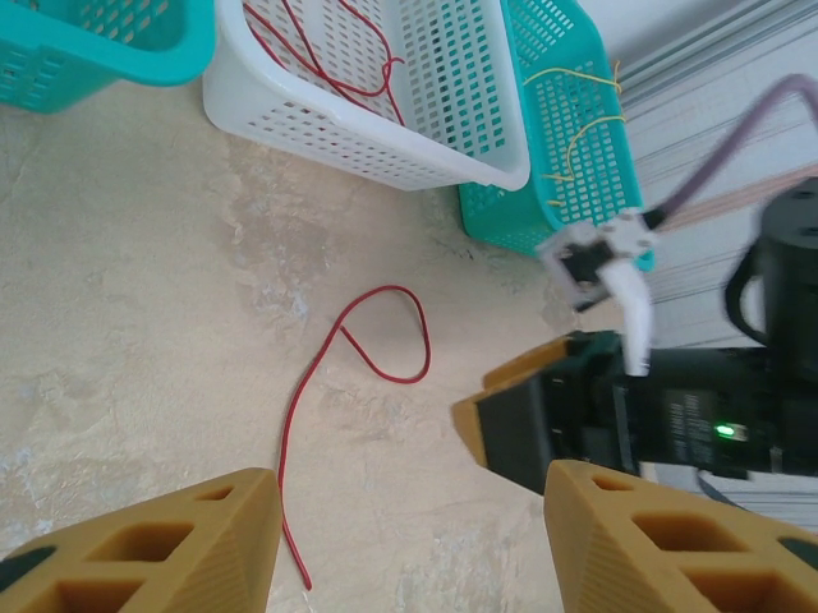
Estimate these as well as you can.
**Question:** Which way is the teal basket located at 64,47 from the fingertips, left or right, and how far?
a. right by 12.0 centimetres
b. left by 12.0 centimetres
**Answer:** b

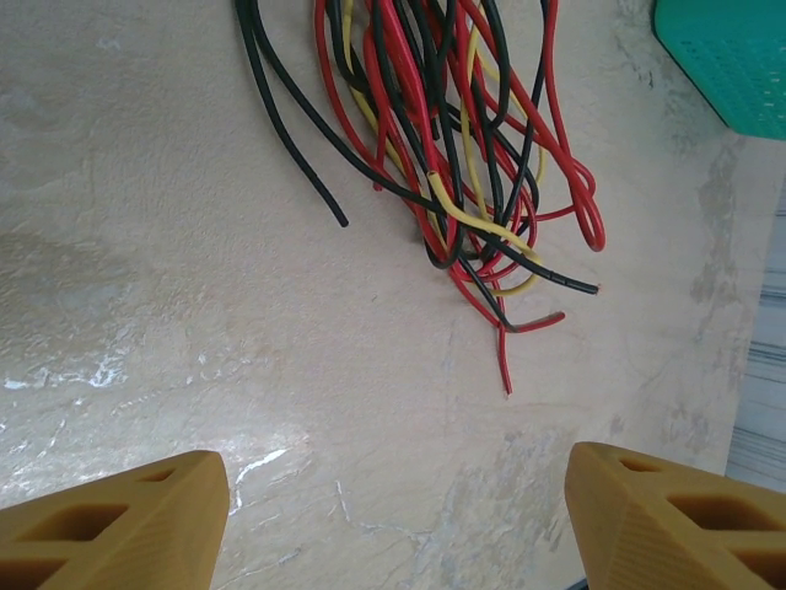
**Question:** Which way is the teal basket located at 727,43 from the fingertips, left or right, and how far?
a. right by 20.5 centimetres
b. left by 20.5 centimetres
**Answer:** a

